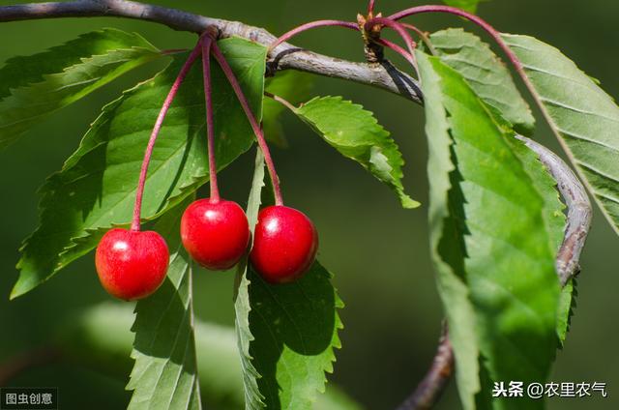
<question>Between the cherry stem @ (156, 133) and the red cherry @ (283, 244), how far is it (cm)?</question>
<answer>4.2 cm</answer>
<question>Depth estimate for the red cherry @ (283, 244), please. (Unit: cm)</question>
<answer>28.8 cm</answer>
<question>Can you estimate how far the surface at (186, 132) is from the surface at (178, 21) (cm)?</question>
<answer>3.3 cm</answer>
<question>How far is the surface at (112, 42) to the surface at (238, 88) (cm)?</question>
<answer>4.2 cm</answer>
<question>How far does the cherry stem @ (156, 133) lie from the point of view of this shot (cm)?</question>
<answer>30.1 cm</answer>
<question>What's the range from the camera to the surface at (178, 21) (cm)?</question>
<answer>32.4 cm</answer>
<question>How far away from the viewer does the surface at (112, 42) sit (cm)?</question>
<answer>32.3 cm</answer>
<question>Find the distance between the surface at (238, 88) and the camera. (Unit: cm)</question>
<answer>30.2 cm</answer>
